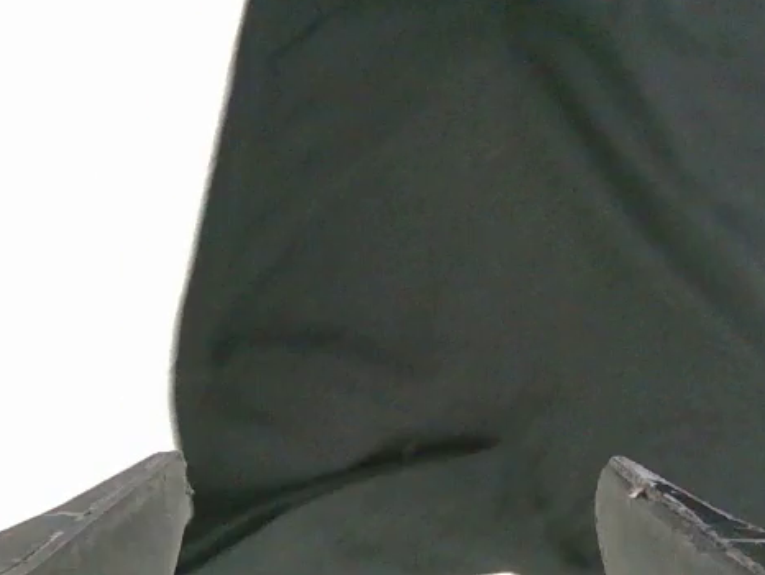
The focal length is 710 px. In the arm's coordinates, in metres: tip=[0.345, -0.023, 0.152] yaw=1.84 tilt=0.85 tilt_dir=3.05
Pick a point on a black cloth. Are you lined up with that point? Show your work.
Black cloth: pixel (591, 234)
Where the gripper would land if lowered straight down: (253, 401)
Error right in the picture: about 0.154 m
Error up in the picture: about 0.070 m
Picture right, in the arm's axes = (cos(yaw), sin(yaw)) = (cos(1.84), sin(1.84)) = (-0.266, 0.964)
Picture up, in the arm's axes = (-sin(yaw), cos(yaw)) = (-0.964, -0.266)
Move = error right * picture right + error up * picture up = 0.154 * (-0.266, 0.964) + 0.070 * (-0.964, -0.266) = (-0.108, 0.130) m
Goal = tip + move = (0.345, -0.023) + (-0.108, 0.130) = (0.237, 0.107) m
Length of the move = sqrt((-0.108)^2 + 0.130^2) = 0.169 m
Lined up (within 0.02 m)? 0.169 >= 0.02, so no
